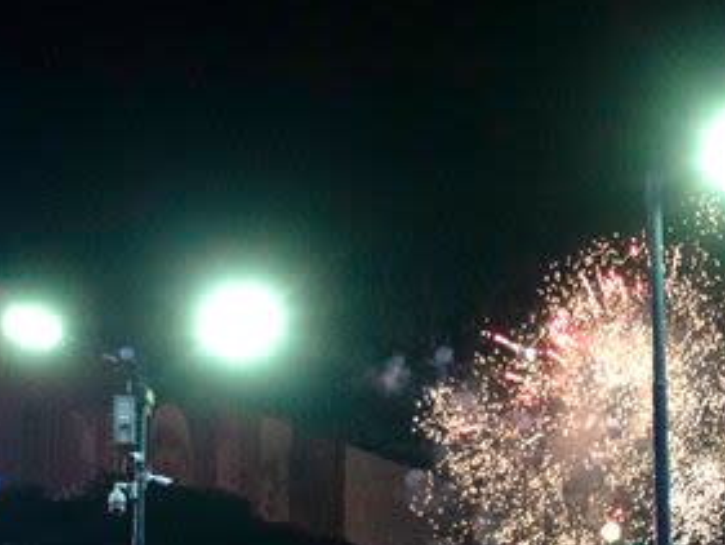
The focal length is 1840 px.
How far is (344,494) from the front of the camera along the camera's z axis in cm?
7046

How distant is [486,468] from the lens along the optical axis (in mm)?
43087

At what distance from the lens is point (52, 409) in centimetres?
5532

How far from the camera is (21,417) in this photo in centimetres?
5396

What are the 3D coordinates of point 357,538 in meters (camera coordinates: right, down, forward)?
(-0.20, 10.24, 70.59)

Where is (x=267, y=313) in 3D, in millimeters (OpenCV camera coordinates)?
(-956, 417, 18477)

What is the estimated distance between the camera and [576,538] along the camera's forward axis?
151ft

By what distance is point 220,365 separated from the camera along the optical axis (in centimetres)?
6440

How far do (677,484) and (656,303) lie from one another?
17716 millimetres

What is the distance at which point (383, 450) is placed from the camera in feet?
244

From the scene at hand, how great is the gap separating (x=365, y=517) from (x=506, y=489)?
28072mm

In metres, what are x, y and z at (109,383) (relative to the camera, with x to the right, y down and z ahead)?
(-7.98, 3.50, 58.03)

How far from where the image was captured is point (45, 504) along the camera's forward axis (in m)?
47.2

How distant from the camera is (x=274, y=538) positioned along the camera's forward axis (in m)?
51.9

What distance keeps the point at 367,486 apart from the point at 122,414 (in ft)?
166
